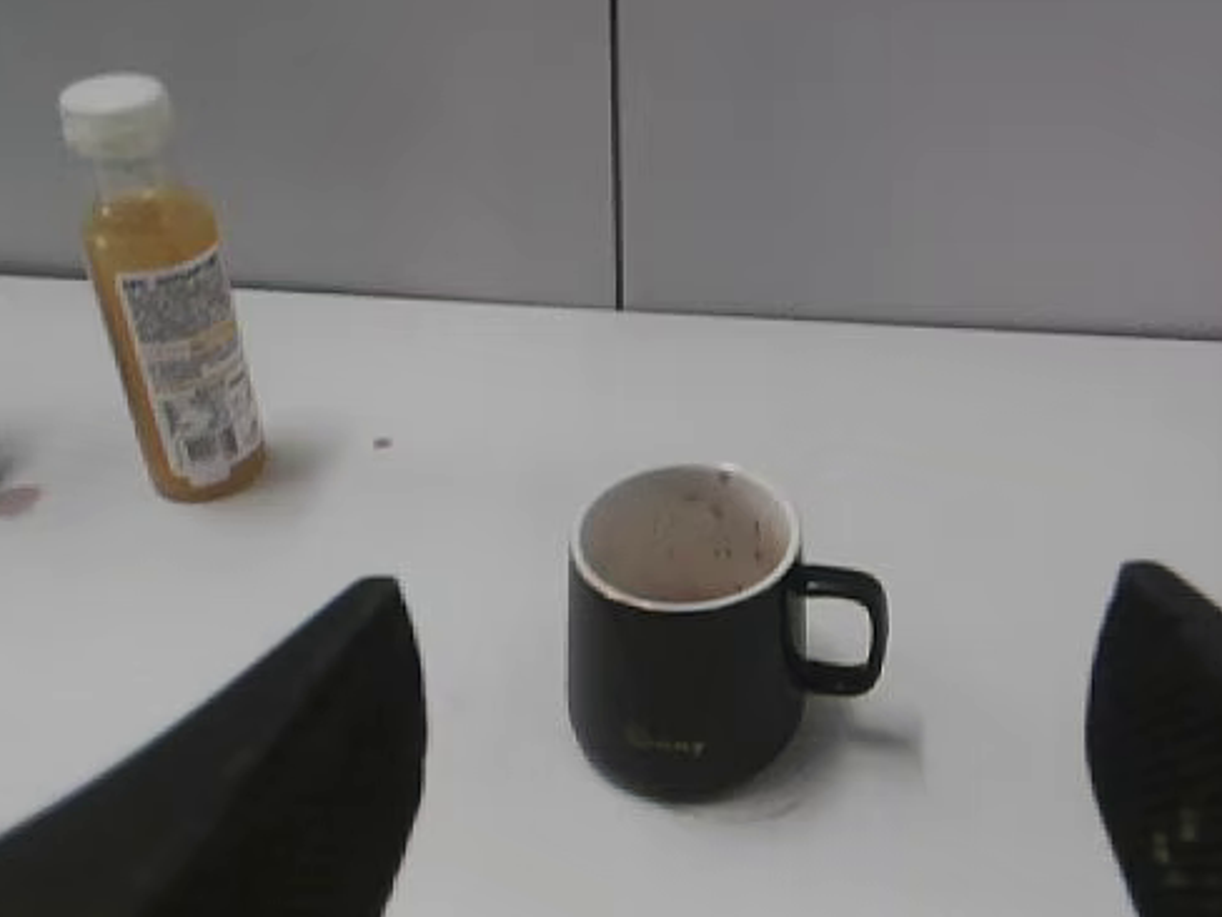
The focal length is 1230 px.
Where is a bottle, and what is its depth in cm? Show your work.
Position in the image: (159, 279)
Endpoints: (114, 75), (209, 498)
Span in the image = sqrt((209 - 114)^2 + (498 - 75)^2) = 434 px
True span: about 18.4 cm
Depth = focal length * true span / span in the image = 1230 * 18.4 / 434 = 52.1 cm
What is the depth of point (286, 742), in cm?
8.9
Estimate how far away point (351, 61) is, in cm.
63.7
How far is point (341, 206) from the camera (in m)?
0.69
